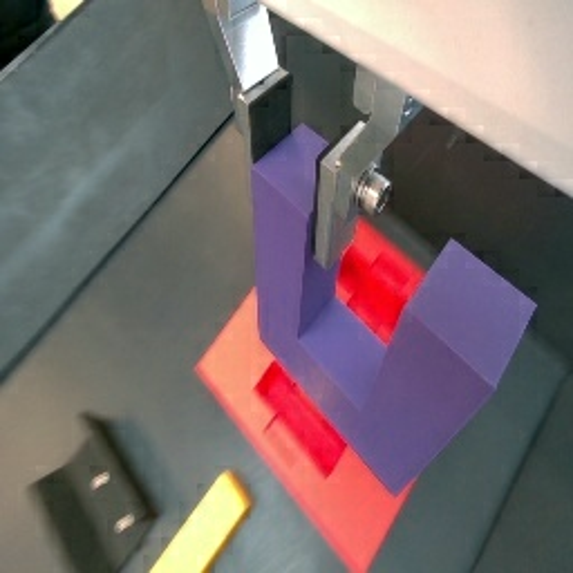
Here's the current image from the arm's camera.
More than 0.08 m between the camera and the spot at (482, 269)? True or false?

True.

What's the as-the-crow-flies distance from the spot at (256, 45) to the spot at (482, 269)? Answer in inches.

Estimated: 3.7 in.

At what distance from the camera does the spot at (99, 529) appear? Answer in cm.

Estimated at 39.9 cm.

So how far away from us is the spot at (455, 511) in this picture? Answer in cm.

Looks like 37.0 cm.

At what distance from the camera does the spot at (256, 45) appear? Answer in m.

About 0.119 m.

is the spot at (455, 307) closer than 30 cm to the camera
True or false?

True.

